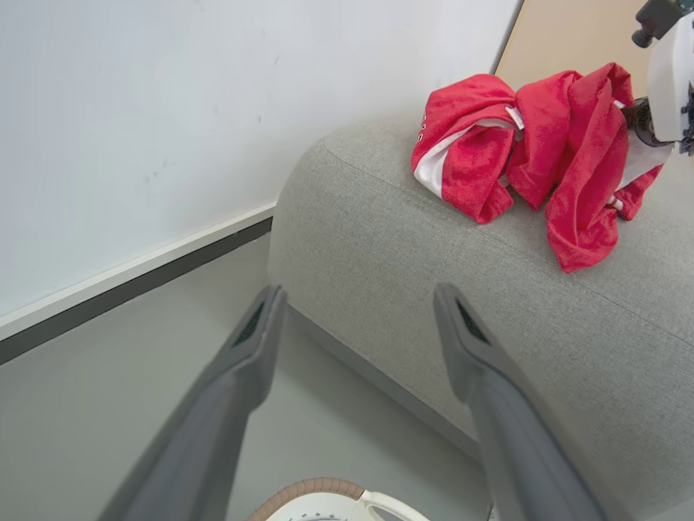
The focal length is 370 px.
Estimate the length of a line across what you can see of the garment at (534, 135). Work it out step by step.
True size ~ 23.0 cm
Opposite edges: (448, 86), (642, 197)
Size in the image = sqrt((642 - 448)**2 + (197 - 86)**2) = 224 px
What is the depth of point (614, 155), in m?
0.31
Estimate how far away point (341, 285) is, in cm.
43.6
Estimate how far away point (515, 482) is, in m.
0.06
